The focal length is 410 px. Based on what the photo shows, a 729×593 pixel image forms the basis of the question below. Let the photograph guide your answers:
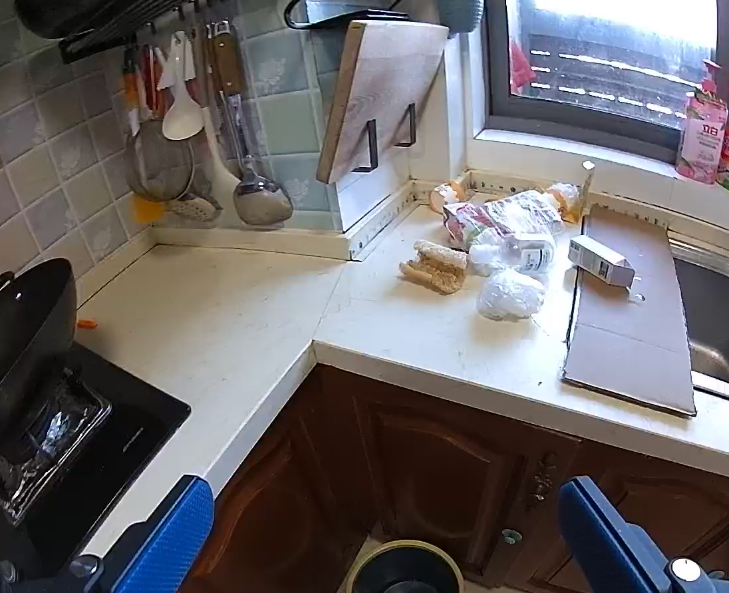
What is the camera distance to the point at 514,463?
1.526 ft

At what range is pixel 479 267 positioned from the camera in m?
0.573

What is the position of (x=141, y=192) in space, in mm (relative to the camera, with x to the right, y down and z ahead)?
(-403, -203, 657)

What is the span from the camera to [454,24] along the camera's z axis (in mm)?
595

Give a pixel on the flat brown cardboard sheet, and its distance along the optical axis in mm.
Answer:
(629, 339), 426 mm

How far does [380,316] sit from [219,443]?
10.02 inches

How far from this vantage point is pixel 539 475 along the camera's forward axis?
0.446 meters

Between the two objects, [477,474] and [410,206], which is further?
[410,206]

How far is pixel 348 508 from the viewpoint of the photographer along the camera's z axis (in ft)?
2.548

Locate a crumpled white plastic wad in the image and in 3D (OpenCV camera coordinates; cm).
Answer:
[509, 293], at (17.3, -0.7, 47.3)

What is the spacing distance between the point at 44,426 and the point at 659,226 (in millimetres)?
1090

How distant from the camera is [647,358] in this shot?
0.397 meters

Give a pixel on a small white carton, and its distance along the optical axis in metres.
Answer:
[599, 259], 0.522 metres

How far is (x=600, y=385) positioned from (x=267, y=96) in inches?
22.83

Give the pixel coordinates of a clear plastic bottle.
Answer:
(529, 249)

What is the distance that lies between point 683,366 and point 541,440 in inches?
8.05

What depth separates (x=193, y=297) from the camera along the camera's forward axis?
639 mm

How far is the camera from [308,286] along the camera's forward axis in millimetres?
613

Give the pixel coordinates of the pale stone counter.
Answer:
(223, 319)

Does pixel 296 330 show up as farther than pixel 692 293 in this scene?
No

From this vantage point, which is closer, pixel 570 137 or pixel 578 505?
pixel 578 505

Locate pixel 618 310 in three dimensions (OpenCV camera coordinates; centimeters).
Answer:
(33.4, 0.7, 47.2)

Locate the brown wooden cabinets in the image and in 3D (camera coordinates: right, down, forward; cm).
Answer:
(436, 459), at (10.4, 23.1, 55.0)
